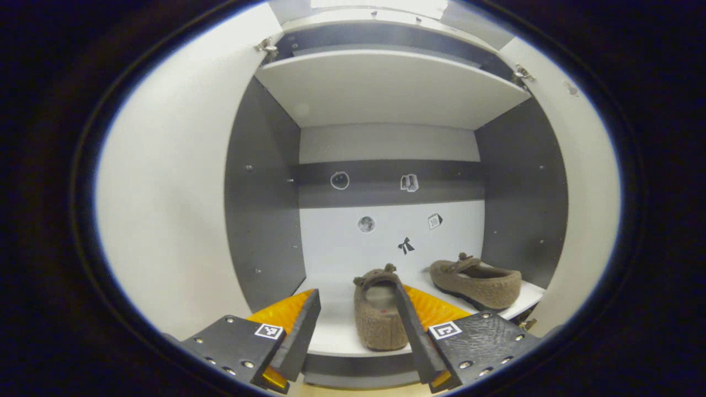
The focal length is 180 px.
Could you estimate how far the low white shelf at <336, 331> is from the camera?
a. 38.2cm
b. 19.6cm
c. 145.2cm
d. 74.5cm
b
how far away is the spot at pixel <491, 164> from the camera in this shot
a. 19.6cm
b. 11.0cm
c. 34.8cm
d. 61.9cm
c
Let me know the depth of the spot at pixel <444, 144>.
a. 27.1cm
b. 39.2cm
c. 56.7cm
b
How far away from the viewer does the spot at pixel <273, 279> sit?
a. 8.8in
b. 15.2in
a
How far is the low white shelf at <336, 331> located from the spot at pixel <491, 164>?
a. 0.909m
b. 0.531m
b
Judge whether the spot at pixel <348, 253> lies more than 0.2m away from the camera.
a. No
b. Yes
b
